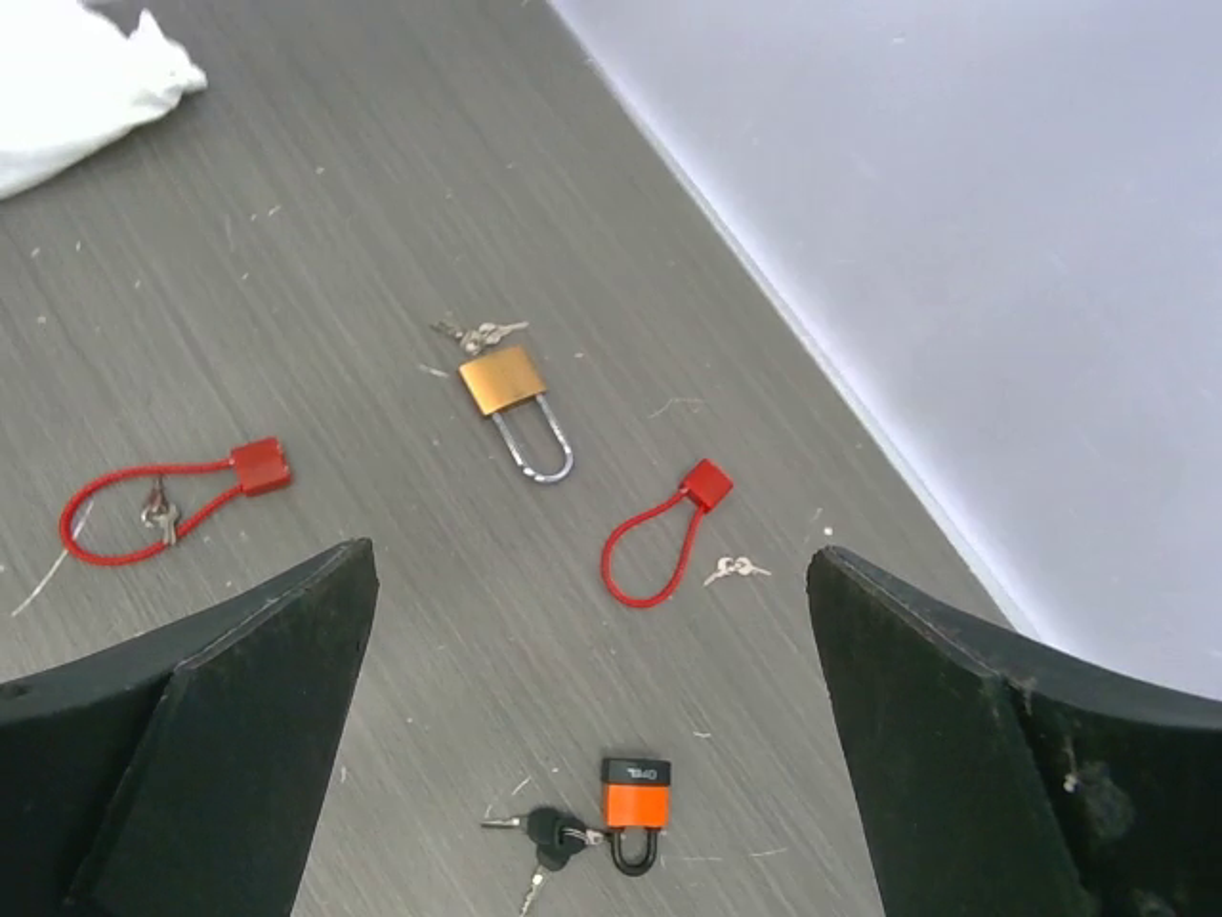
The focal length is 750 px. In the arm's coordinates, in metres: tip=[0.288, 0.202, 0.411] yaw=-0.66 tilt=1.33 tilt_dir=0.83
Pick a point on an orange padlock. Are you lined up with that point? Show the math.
Orange padlock: at (634, 799)
Going straight down, the gripper lands at: (407, 742)
Gap right in the image ≈ 0.149 m
Gap up in the image ≈ -0.032 m
Image right, in the arm's axes = (cos(yaw), sin(yaw)) = (cos(-0.66), sin(-0.66)) = (0.790, -0.613)
Image up, in the arm's axes = (-sin(yaw), cos(yaw)) = (0.613, 0.790)
Move = gap right · image right + gap up · image up = 0.149 · (0.790, -0.613) + (-0.032) · (0.613, 0.790) = (0.098, -0.117) m
New position = tip + move = (0.288, 0.202) + (0.098, -0.117) = (0.386, 0.085) m
Length of the move = √(0.098² + (-0.117)²) = 0.153 m
Lined up (within 0.02 m)? 0.153 ≥ 0.02, so no
